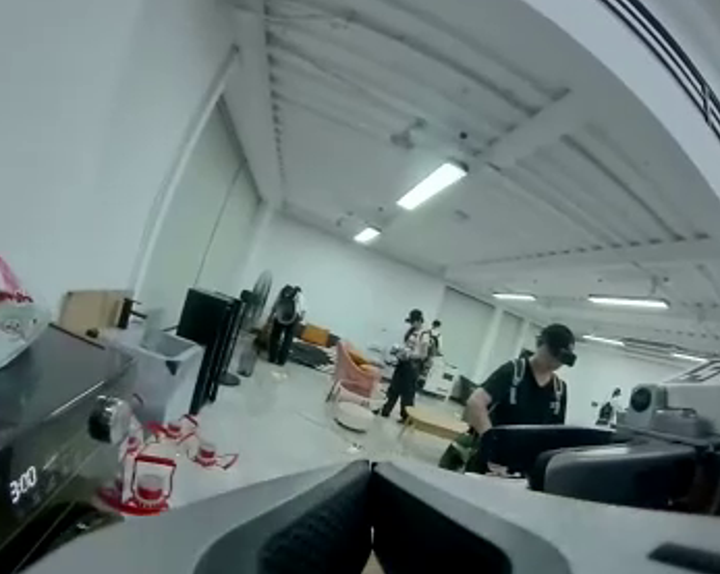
Query: Find the distance between the spot at (474, 170) and the camera. Use m.
Result: 2.46 m
Query: If you measured from the camera, would the spot at (104, 168) or the dial at (113, 419) be closer?
Result: The dial at (113, 419)
Query: hey which is further back, the spot at (592, 199) or the spot at (546, 214)
Result: The spot at (546, 214)
Query: How much farther into the scene does the spot at (272, 135) lie than the spot at (465, 110), in m?
Result: 1.28 m
Query: What's the camera's distance to the spot at (316, 222), in m?
Result: 5.33 m
